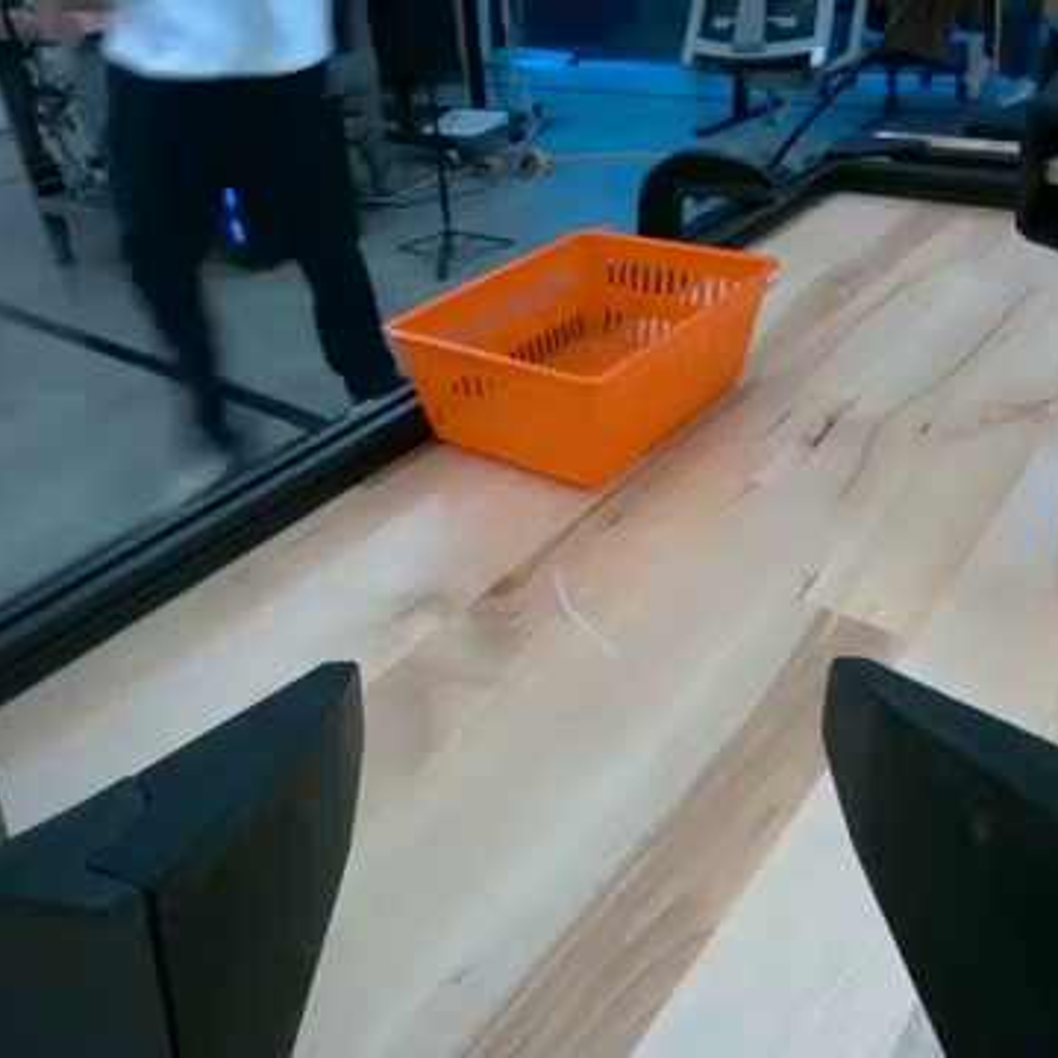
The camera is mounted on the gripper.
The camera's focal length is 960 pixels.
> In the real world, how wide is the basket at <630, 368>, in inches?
about 6.5 in
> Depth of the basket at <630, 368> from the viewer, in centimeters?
about 36.8 cm
